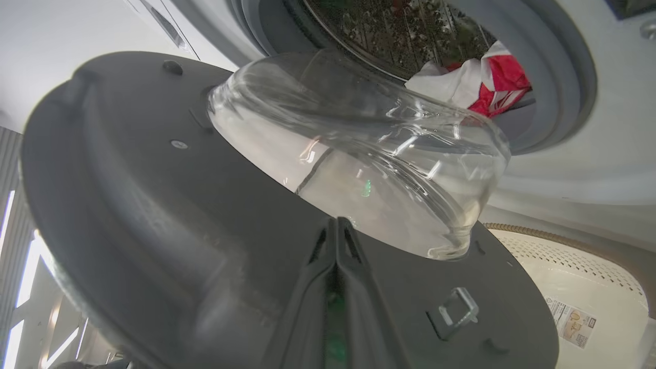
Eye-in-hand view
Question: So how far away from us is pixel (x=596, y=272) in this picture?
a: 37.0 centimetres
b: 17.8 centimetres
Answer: a

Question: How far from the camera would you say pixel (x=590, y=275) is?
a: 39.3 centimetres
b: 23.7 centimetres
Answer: a

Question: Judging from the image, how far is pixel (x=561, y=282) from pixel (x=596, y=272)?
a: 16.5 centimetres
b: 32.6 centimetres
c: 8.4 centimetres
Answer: c

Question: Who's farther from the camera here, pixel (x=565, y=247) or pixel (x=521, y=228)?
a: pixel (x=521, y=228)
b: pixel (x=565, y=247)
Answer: a

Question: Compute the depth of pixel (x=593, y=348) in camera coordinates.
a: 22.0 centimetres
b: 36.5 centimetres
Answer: b

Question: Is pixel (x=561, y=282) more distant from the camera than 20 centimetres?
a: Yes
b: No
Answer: a

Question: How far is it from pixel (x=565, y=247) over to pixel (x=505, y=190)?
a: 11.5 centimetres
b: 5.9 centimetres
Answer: a

